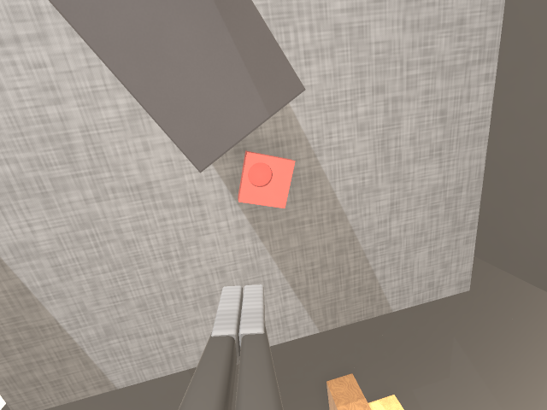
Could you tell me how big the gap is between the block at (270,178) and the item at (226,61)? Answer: Approximately 1.0 inches
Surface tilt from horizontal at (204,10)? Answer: Approximately 0°
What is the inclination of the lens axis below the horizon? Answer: Approximately 71°
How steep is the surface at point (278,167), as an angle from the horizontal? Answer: Approximately 0°
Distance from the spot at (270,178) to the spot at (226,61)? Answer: Approximately 8.9 inches
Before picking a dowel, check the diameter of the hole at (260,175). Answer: Approximately 1.3 inches
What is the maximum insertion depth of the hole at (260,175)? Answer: Approximately 0.3 inches
